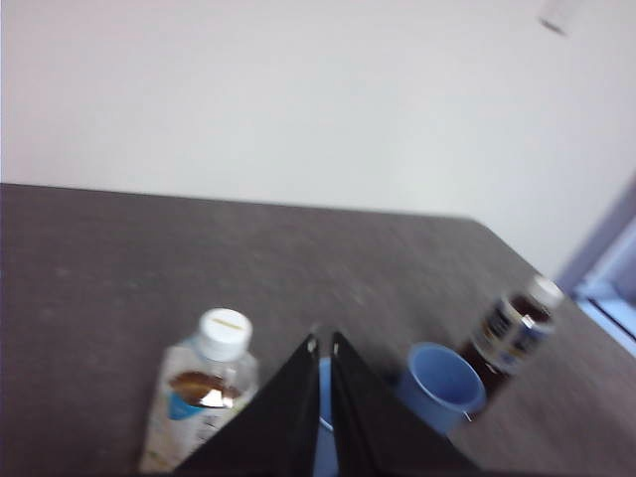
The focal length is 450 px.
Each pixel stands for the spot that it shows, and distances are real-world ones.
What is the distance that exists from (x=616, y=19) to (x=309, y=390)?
47.04 inches

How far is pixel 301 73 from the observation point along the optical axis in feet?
2.469

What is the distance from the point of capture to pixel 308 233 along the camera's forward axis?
33.66 inches

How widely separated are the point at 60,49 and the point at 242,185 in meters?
0.351

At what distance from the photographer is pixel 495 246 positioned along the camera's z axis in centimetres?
112.1

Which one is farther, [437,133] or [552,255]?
[552,255]

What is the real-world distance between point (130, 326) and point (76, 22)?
39.3 cm

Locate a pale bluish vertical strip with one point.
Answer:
(608,260)

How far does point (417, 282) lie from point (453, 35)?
0.461 metres

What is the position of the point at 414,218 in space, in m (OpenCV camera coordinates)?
(0.217, -0.052, 1.096)

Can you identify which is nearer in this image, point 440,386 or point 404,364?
point 440,386

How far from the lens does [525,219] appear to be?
4.405 ft

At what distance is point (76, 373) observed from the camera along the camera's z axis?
0.458 meters

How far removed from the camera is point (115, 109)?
2.176ft

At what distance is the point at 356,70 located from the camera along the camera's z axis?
792 millimetres

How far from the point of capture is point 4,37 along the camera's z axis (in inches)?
21.91

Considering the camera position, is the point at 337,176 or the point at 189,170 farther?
the point at 337,176

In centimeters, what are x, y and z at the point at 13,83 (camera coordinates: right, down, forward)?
(-40.8, -20.4, 59.1)
